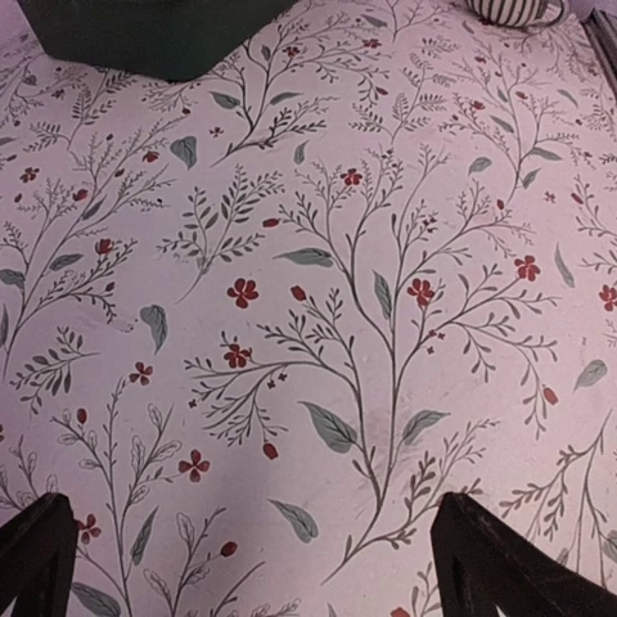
how far sideways is the flowered table cloth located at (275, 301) from the tool tip
Use centimetres. Tell me briefly.
Roughly 1.1 centimetres right.

What is the forward (approach-axis) distance from the jaw tips to the flowered table cloth? Use centimetres. Tell me briefly.
Around 14.4 centimetres forward.

